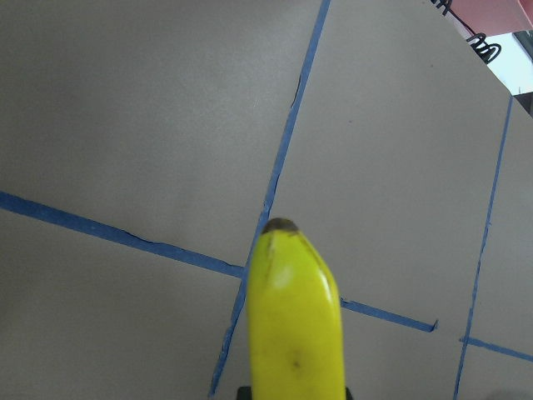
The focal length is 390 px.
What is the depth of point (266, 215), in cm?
35.5
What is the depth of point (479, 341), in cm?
57.9
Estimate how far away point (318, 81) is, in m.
0.389
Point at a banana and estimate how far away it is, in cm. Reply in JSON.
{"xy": [293, 306], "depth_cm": 11.9}
